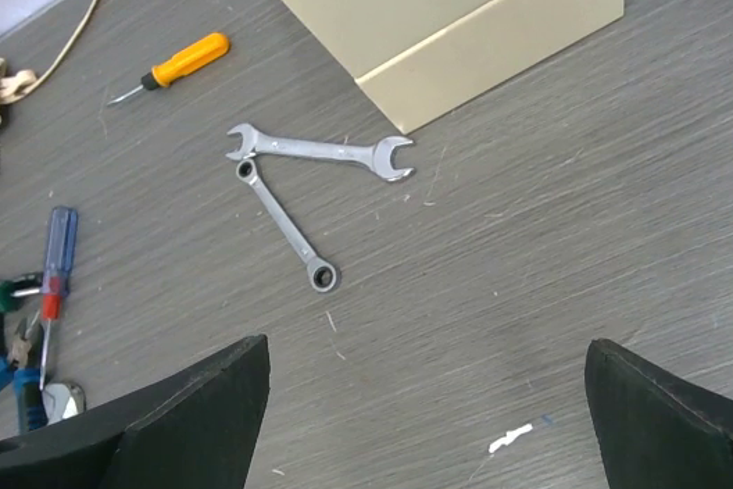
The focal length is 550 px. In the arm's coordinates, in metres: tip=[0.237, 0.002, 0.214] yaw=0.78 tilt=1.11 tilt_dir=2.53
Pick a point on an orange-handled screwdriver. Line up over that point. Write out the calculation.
Orange-handled screwdriver: pixel (213, 46)
Spot straight below the gripper: (538, 374)
Offset right in the picture: about -0.263 m
Offset up in the picture: about 0.280 m
Picture right, in the arm's axes = (cos(yaw), sin(yaw)) = (cos(0.78), sin(0.78)) = (0.711, 0.703)
Picture up, in the arm's axes = (-sin(yaw), cos(yaw)) = (-0.703, 0.711)
Move = offset right * picture right + offset up * picture up = -0.263 * (0.711, 0.703) + 0.280 * (-0.703, 0.711) = (-0.384, 0.014) m
Target = tip + move = (0.237, 0.002) + (-0.384, 0.014) = (-0.147, 0.016) m
Length of the move = sqrt((-0.384)^2 + 0.014^2) = 0.384 m
Lined up before moving (within 0.02 m)? 0.384 >= 0.02, so no
